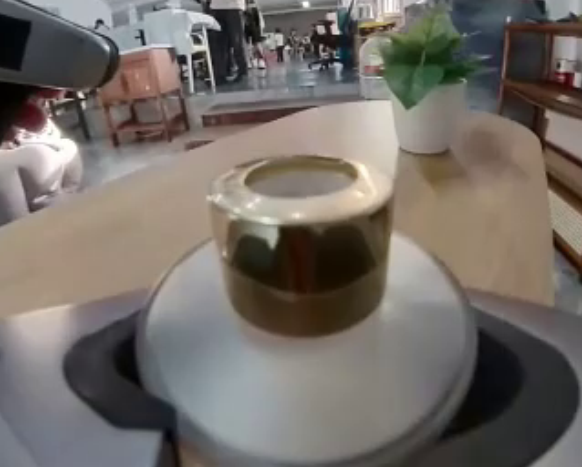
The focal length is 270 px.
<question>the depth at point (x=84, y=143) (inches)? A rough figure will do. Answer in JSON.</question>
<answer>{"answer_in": 99}</answer>
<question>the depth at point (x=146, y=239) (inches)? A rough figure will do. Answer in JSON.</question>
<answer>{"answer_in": 10}</answer>
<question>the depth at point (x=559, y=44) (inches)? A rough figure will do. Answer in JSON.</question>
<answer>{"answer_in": 26}</answer>
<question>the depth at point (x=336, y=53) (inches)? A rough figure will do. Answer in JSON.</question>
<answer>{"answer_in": 136}</answer>
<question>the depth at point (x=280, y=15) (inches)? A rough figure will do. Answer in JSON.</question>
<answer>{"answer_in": 184}</answer>
